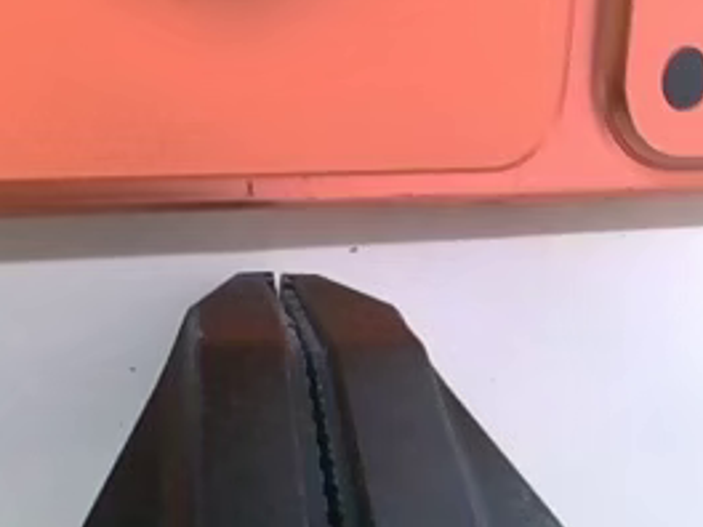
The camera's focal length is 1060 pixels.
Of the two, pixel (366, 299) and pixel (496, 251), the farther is pixel (496, 251).
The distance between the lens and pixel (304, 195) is 110 millimeters.
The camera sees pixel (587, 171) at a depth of 131 millimeters.
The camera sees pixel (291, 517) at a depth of 64 millimeters.
